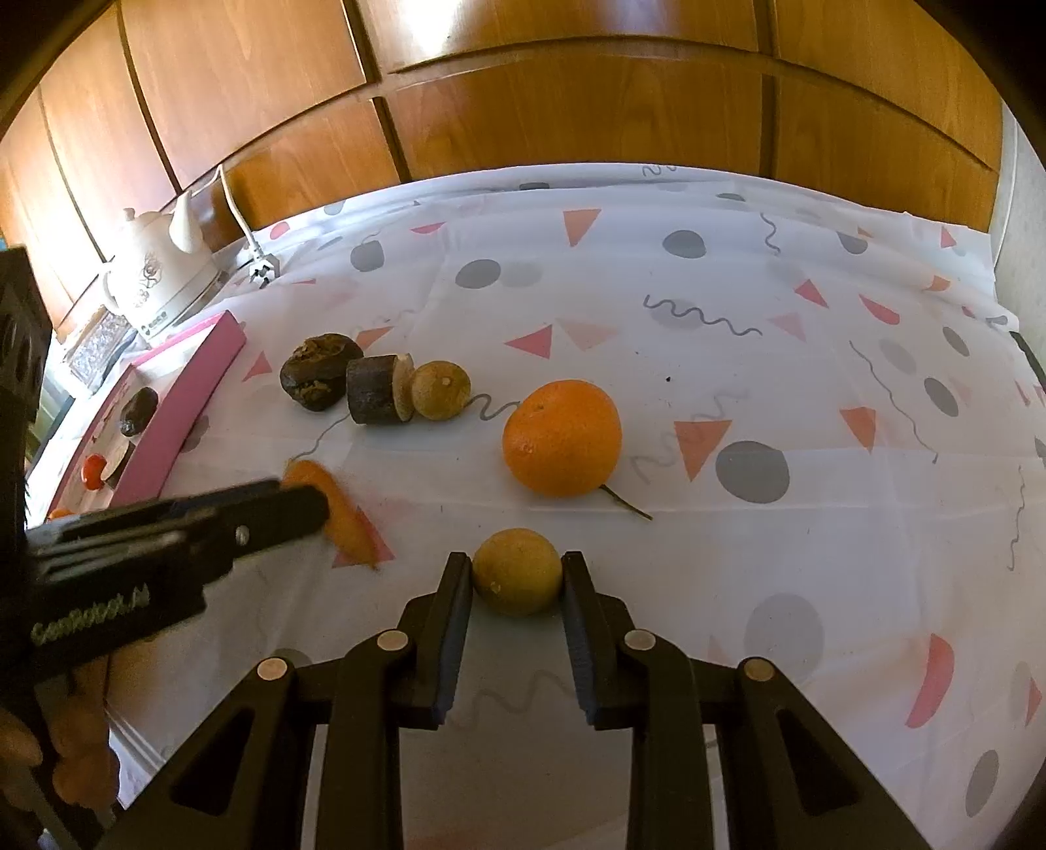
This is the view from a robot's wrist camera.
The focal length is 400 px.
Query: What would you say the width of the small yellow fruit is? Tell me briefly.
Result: The small yellow fruit: about 2.5 cm.
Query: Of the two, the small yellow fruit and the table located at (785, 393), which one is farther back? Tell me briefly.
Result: The table is the more distant one.
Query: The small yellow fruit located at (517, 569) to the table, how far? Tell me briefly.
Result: It's about 14.3 cm.
